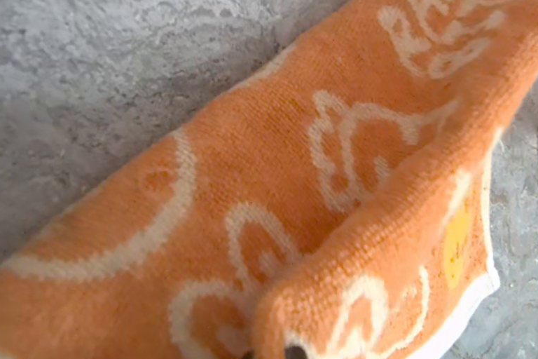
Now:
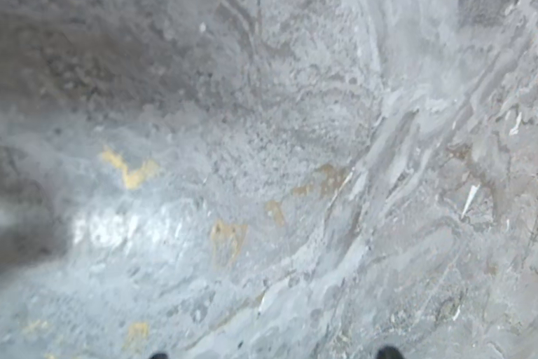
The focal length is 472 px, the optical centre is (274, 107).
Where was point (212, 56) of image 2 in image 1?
[17, 10]
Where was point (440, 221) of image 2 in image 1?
hidden
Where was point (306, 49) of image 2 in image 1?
out of view
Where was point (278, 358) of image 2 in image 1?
hidden
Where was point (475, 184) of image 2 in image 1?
hidden
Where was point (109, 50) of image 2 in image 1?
out of view
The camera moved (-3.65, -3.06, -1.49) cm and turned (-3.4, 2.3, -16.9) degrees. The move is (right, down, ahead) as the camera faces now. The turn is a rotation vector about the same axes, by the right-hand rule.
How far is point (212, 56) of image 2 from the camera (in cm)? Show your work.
Same point in image 1: (17, 10)
Lens distortion: small, but non-square pixels can throw off triangulation
Depth by eye ≈ 11.5 cm
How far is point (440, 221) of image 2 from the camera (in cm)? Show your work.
Same point in image 1: hidden, so can't triangulate
Depth by eye ≈ 24.0 cm
